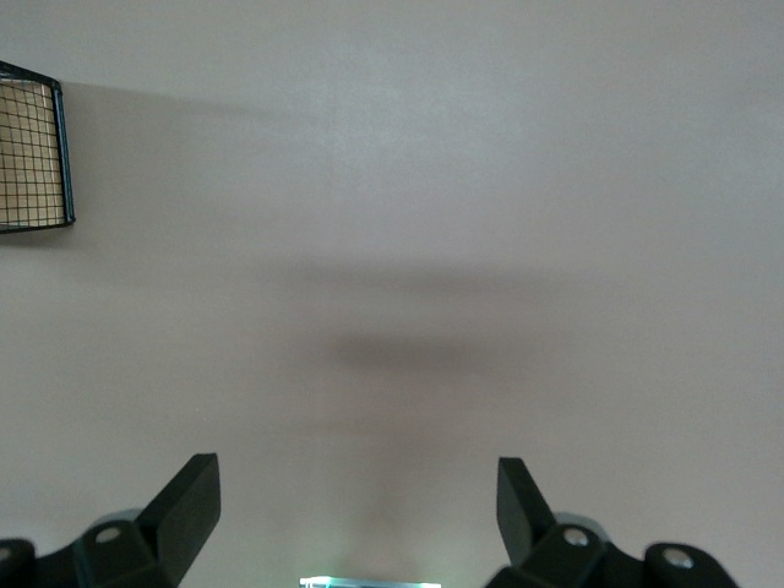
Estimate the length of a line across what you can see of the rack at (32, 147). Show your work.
Actual span ≈ 16.3 cm
Edges: (37, 74), (37, 229)
Span in the image = 229 − 74 = 155 px
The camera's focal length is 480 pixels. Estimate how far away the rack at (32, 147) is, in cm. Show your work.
Depth = focal length × actual span ÷ span in the image = 480 × 16.3 ÷ 155 = 50.5 cm
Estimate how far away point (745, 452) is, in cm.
60.0
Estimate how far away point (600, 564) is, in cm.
9.9
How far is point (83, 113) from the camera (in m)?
0.524
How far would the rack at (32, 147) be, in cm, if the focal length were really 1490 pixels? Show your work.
Depth = focal length × actual span ÷ span in the image = 1490 × 16.3 ÷ 155 = 156.7 cm
